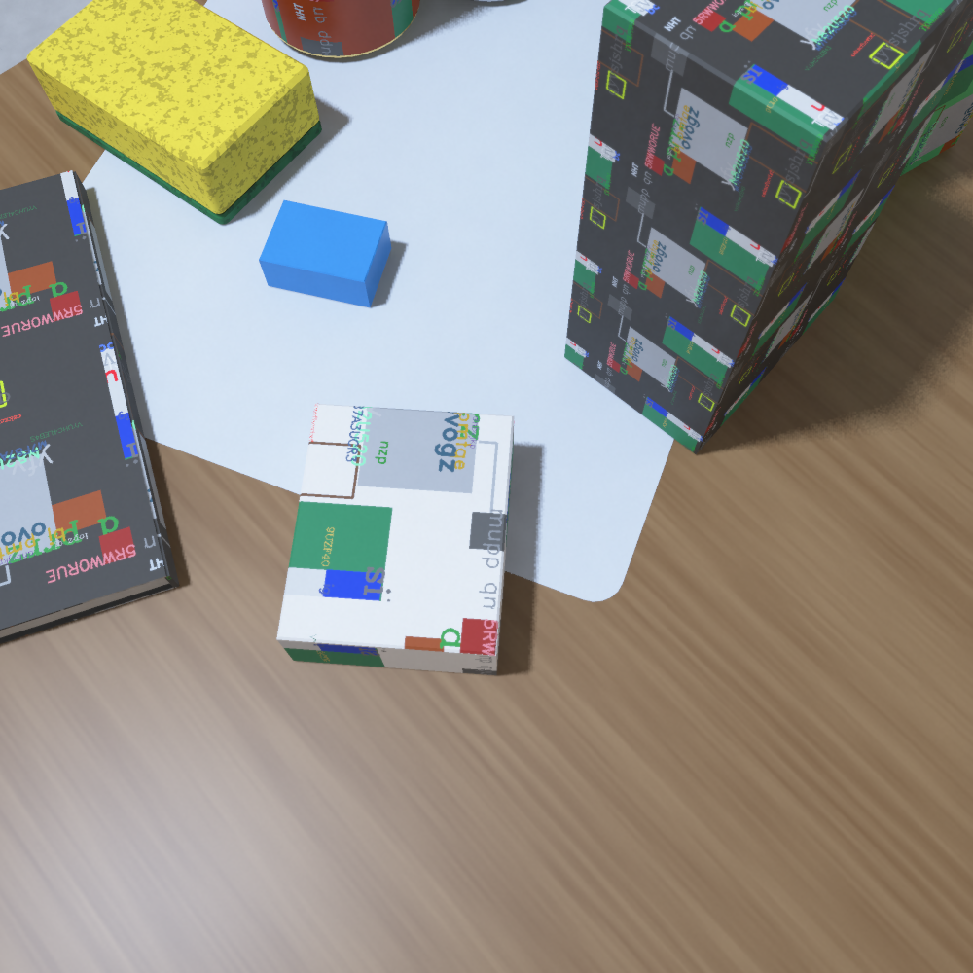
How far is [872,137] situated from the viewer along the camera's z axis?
10.52 inches

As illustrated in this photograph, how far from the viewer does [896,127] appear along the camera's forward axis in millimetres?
285

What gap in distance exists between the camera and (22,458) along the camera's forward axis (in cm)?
37.4

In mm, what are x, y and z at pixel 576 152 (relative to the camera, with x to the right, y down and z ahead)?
(40, -147, 444)

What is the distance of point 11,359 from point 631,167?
0.252 metres

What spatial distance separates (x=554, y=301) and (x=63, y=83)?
22.2 centimetres

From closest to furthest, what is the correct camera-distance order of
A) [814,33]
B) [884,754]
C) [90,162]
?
[814,33] < [884,754] < [90,162]

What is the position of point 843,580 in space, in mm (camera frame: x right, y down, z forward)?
(129, 34, 366)

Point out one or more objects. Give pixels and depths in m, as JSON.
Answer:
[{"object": "block", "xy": [326, 253], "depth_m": 0.402}, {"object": "sponge", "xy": [180, 97], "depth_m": 0.411}]

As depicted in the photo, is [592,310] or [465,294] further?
[465,294]

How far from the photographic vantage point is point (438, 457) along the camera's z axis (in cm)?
35.3

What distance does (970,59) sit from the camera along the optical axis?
1.250 feet

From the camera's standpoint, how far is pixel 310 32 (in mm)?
451

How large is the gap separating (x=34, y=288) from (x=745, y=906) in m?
0.348

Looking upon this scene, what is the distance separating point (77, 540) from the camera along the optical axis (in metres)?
0.361

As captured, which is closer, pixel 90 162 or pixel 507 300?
pixel 507 300

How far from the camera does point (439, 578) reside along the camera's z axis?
336 millimetres

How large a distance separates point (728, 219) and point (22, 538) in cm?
26.4
